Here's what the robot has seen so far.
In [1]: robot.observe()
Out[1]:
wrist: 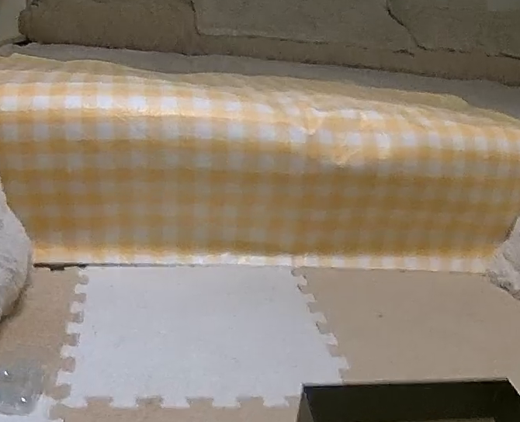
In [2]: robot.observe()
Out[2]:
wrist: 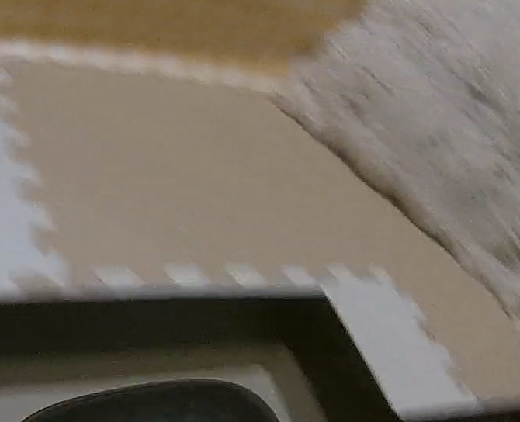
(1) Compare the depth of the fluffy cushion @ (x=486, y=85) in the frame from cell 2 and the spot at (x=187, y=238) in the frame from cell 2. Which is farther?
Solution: Seen from the camera, of the fluffy cushion @ (x=486, y=85) in the frame from cell 2 and the spot at (x=187, y=238) in the frame from cell 2 the further one is the fluffy cushion @ (x=486, y=85) in the frame from cell 2.
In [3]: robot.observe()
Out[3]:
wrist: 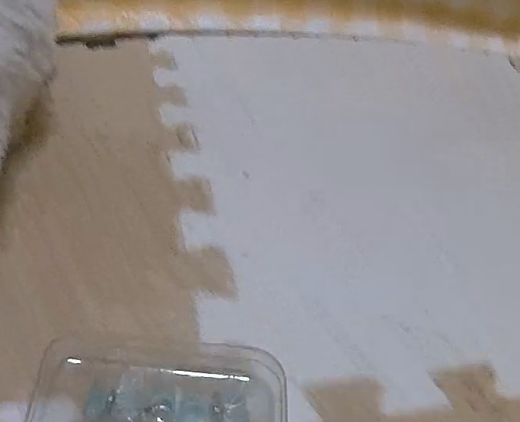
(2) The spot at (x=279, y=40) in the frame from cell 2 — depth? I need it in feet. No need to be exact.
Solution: The spot at (x=279, y=40) in the frame from cell 2 has a depth from the camera of 2 feet.
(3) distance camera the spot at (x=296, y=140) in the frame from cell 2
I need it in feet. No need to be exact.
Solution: The spot at (x=296, y=140) in the frame from cell 2 lies at roughly 2 feet from the camera.
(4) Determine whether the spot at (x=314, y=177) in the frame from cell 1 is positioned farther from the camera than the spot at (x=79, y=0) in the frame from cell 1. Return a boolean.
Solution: False
